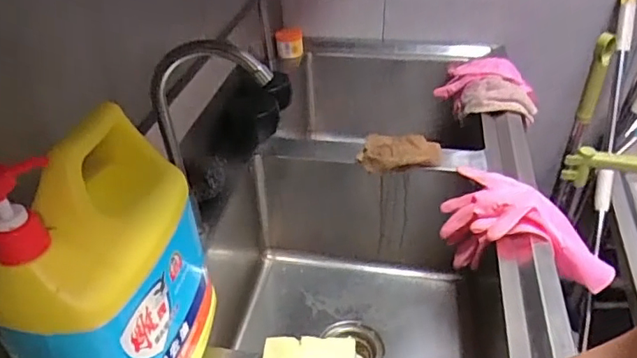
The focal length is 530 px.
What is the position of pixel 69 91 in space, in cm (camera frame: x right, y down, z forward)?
(-31.1, -10.9, 66.6)

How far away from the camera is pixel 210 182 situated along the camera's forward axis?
0.862 metres

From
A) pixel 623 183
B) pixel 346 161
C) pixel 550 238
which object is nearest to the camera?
pixel 550 238

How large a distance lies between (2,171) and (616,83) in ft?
4.124

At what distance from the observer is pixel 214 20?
1.164 m

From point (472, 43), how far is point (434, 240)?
570 millimetres

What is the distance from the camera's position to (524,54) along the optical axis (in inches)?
52.32

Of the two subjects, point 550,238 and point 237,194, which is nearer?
point 550,238

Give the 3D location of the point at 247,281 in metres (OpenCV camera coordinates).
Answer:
(-0.151, 0.218, 1.137)

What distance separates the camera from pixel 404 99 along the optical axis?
1574 millimetres

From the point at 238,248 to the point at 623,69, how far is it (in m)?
0.950

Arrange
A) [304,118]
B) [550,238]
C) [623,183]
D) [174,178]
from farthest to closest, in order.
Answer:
[304,118] > [623,183] > [550,238] > [174,178]

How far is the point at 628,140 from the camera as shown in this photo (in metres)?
1.314

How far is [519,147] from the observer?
104.2 centimetres

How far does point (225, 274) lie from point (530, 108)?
718 millimetres

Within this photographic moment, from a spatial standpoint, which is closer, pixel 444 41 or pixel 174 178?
pixel 174 178

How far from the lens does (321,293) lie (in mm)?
1036

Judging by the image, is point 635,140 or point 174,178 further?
point 635,140

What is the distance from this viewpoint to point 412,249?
1069 mm

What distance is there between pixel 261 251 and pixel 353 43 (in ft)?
1.945

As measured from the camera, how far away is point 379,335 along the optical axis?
96.4cm

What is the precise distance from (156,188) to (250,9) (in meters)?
0.748

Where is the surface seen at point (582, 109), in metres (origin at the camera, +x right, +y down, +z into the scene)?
(0.450, -0.118, 0.907)
